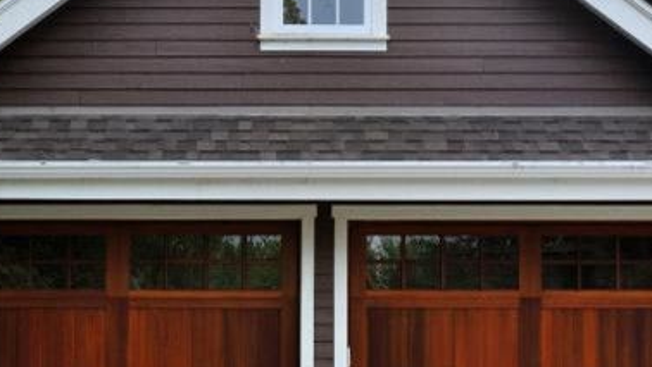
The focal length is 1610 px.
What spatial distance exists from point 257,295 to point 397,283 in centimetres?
100

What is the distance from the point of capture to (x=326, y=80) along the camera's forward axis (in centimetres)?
1190

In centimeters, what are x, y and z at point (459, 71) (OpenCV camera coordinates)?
(99, -83, 1193)

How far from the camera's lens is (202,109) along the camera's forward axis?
1180 cm

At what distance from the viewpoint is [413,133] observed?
1135 cm

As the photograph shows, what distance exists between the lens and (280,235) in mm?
11502

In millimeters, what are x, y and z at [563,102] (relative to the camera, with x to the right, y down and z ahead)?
(1745, -596, 11866)

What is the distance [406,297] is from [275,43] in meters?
2.11

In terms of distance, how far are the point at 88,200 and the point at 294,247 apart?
154 centimetres

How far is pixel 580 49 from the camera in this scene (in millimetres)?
11912

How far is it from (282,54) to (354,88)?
593 mm

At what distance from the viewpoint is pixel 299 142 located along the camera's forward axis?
1119 cm

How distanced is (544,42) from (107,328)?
3.82m

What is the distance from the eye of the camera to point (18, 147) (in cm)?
1103

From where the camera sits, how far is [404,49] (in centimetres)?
1195

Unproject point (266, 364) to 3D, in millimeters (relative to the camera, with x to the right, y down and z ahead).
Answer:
(-422, 1285, 11401)

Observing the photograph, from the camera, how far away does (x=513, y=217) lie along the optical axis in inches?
447

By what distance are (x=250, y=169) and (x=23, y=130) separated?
1.78 metres
